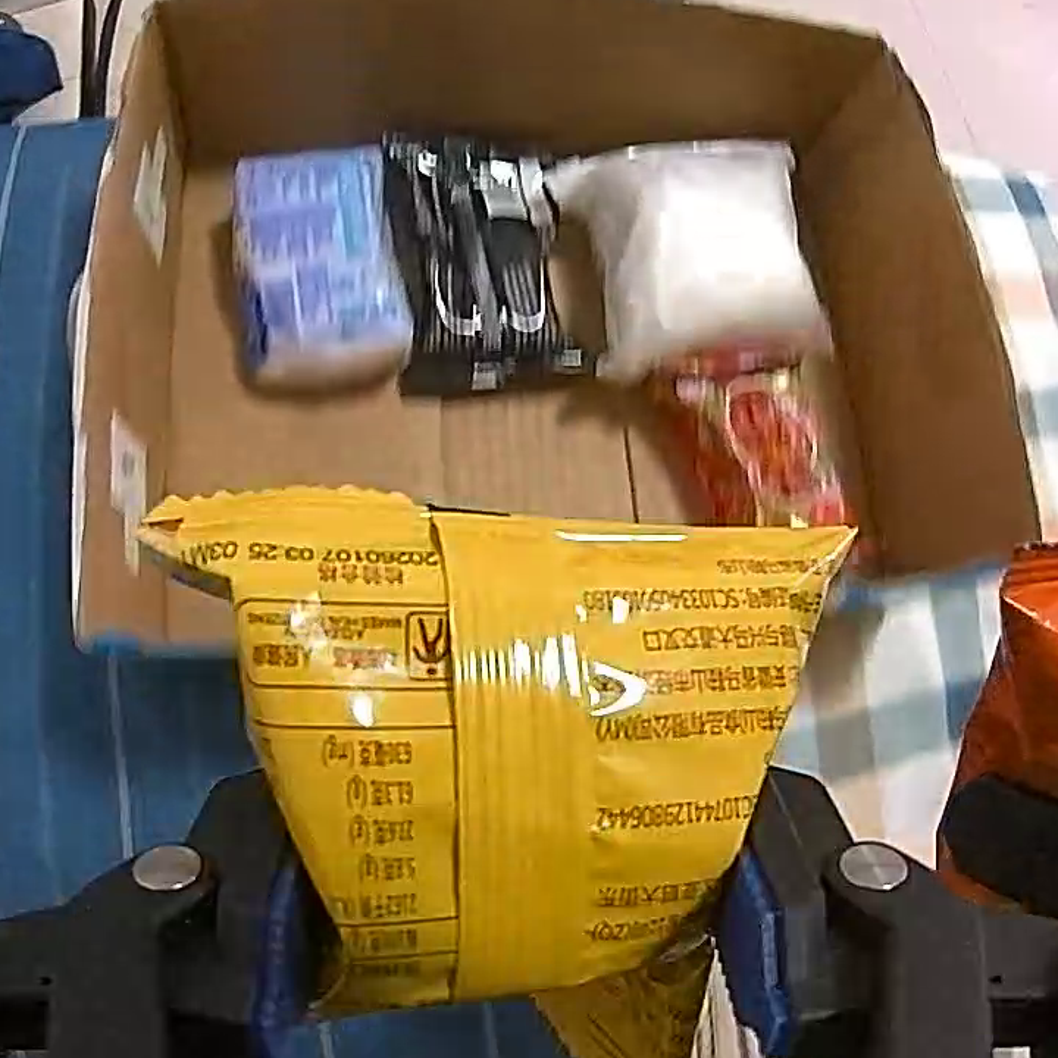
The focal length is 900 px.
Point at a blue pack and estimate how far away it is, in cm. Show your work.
Location: (316, 269)
Edge pixels: (239, 278), (395, 262)
Apparent size = √((395 − 239)² + (278 − 262)²) = 157 px
True size ≈ 6.4 cm
Distance from the camera = focal length × true size / apparent size = 900 × 6.4 / 157 = 36.7 cm
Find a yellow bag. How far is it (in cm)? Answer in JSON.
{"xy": [507, 739], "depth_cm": 8.1}
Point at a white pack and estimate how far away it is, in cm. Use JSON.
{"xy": [698, 254], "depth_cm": 36.3}
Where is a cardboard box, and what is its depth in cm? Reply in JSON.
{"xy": [948, 284], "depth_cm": 34.4}
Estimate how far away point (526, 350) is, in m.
0.382
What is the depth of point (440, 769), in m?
0.079
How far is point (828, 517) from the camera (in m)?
0.359
